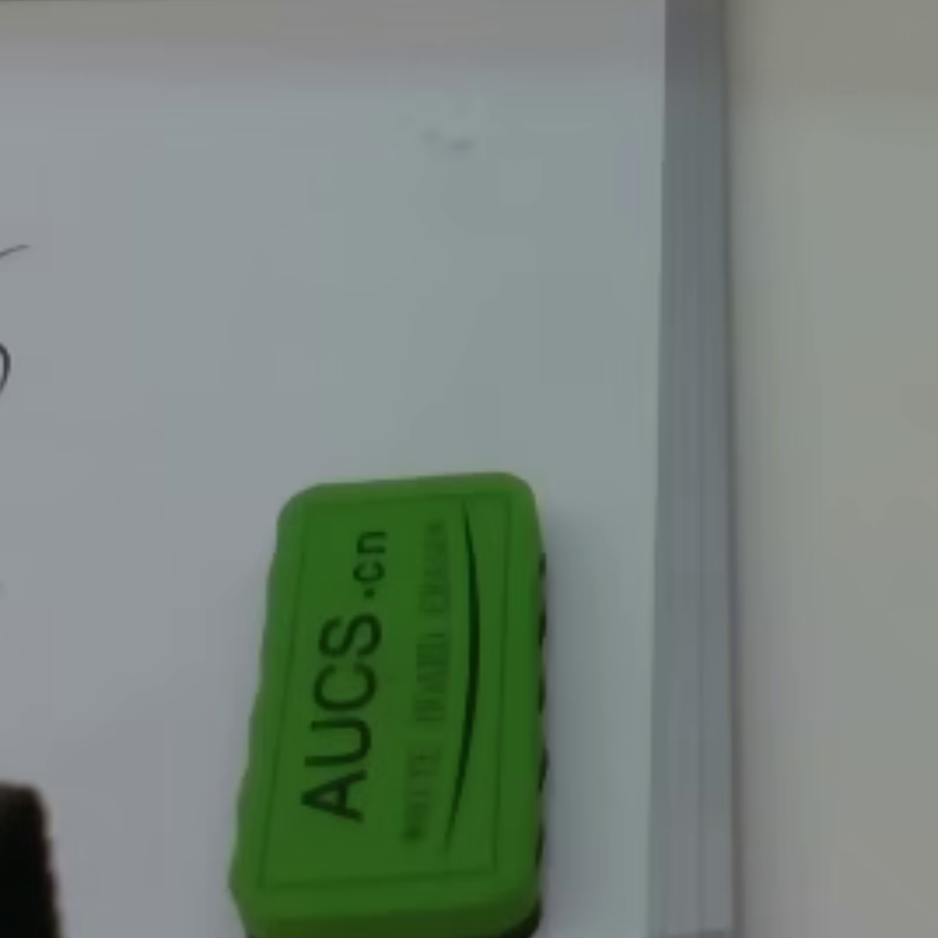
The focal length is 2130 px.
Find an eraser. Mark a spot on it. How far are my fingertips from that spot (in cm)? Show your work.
Where the fingertips would meet: at (776, 864), depth ≈ 12.0 cm
Eraser: at (393, 715), depth ≈ 42.4 cm
Ahead = object depth − fingertip depth = 42.4 − 12.0 = 30.4 cm
Right of the fingertips ≈ -7.0 cm
Down from the fingertips ≈ 4.6 cm
Distance = √(ahead² + right² + down²) = √(30.4² + (-7.0)² + 4.6²) = 31.5 cm
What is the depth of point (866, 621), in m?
0.469
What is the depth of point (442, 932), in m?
0.397
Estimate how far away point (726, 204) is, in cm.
56.4
